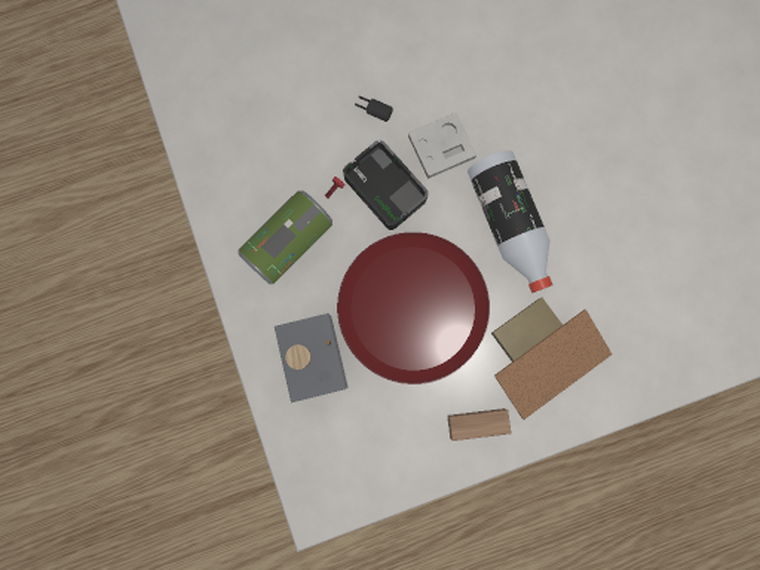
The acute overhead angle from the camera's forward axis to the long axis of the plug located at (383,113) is 65°.
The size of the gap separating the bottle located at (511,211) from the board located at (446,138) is 2 centimetres.
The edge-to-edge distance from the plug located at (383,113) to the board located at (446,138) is 4 centimetres.
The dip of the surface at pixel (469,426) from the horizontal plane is 0°.
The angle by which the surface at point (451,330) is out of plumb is 90°.
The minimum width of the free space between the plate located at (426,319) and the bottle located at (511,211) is 3 centimetres.
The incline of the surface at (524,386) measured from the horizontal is 19°.
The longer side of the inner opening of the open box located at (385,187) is 10 centimetres.
